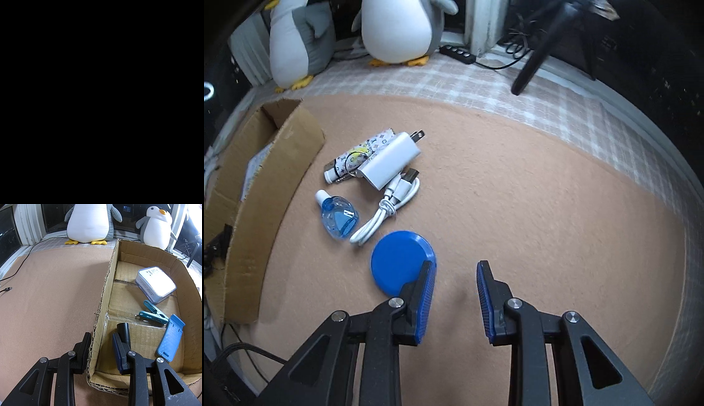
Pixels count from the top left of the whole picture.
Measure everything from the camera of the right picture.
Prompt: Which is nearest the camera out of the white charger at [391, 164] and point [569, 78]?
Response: the white charger at [391, 164]

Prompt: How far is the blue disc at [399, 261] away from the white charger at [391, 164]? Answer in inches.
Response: approx. 2.9 inches

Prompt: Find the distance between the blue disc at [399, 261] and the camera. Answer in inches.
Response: approx. 5.0 inches

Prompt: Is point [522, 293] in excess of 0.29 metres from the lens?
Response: no

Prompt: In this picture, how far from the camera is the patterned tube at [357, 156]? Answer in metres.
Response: approx. 0.160 metres

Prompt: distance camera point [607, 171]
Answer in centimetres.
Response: approx. 17.6 centimetres

